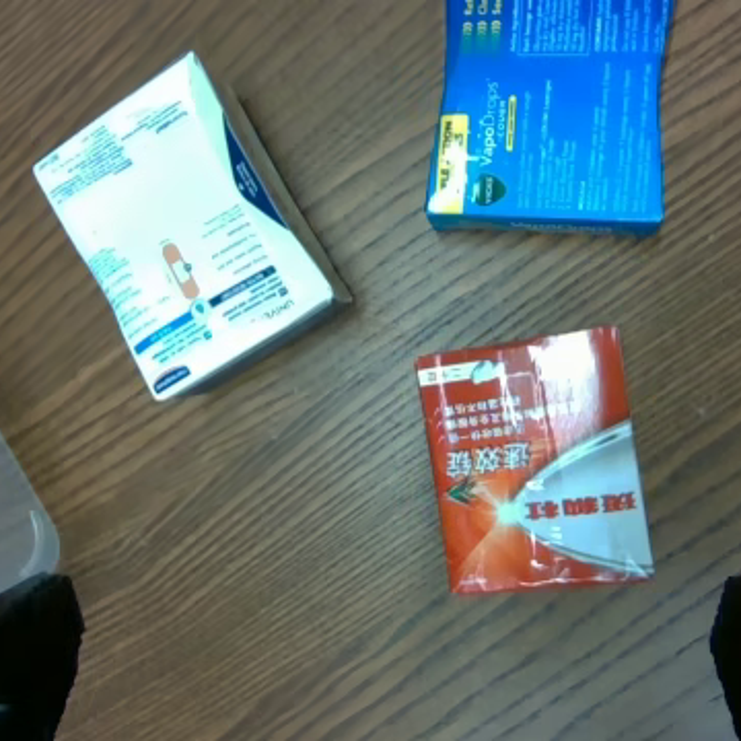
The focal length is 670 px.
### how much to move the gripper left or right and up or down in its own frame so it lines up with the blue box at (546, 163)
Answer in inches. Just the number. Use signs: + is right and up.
[2.1, 1.6]

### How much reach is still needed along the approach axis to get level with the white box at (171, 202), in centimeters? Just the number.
18.3

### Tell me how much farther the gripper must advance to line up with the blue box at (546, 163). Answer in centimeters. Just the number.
16.9

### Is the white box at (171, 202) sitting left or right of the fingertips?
left

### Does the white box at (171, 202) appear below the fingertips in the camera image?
no

